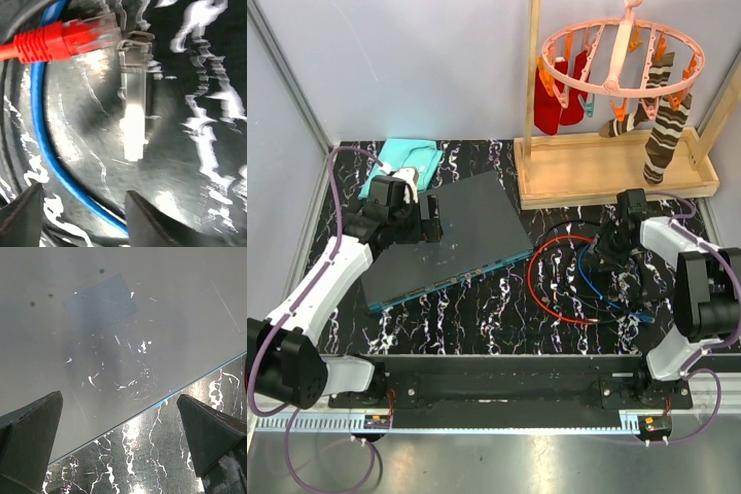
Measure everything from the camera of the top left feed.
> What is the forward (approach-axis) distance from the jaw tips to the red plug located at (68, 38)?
0.024 meters
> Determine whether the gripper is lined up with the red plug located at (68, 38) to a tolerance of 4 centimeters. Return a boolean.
false
